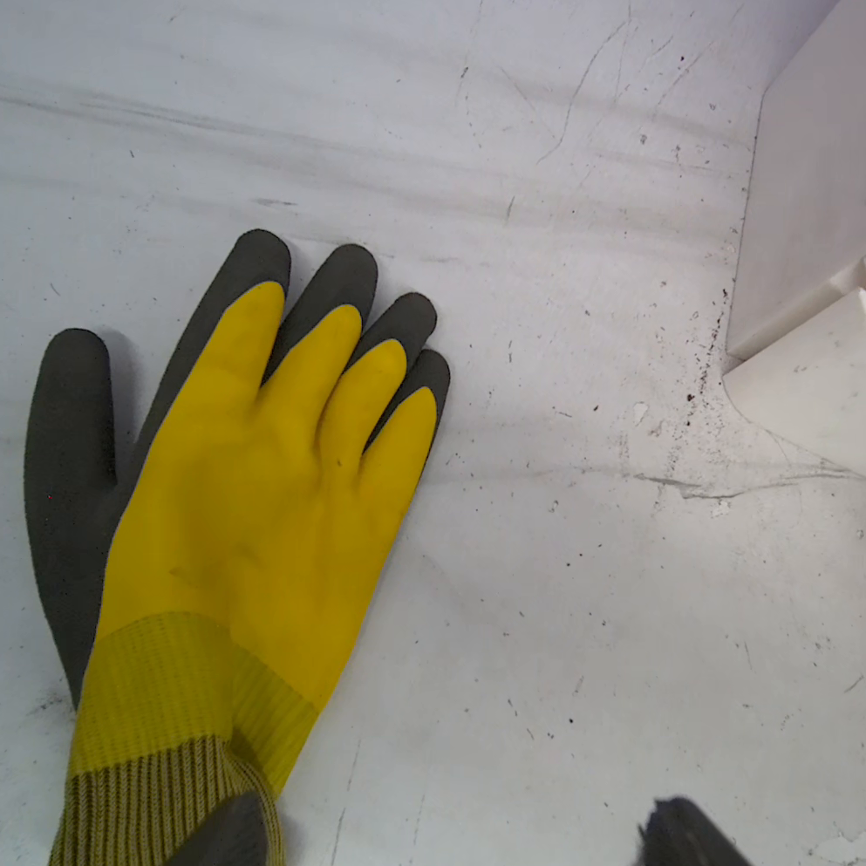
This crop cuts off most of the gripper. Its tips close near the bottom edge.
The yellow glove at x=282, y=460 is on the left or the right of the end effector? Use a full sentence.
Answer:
In the photo, the yellow glove is found to the left of the gripper.
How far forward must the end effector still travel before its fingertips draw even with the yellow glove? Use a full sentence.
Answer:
Projected onto the approach axis, the distance from the fingertips to the yellow glove comes to 12.5 centimeters.
